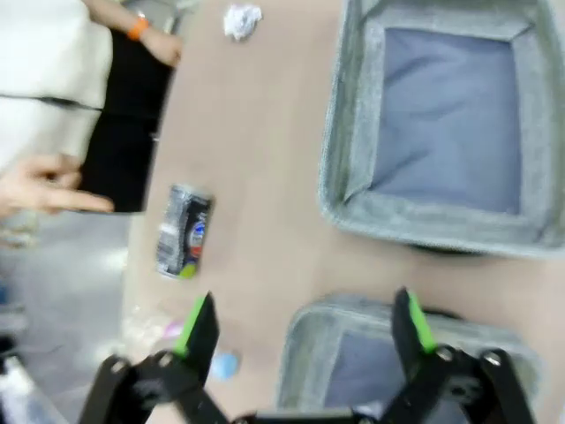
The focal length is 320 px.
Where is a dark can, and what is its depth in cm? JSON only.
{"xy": [183, 225], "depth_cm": 35.8}
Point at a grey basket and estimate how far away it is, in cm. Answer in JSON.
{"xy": [521, 22], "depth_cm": 23.9}
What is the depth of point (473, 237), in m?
0.261
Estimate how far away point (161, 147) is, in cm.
44.3
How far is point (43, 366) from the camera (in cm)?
187.4
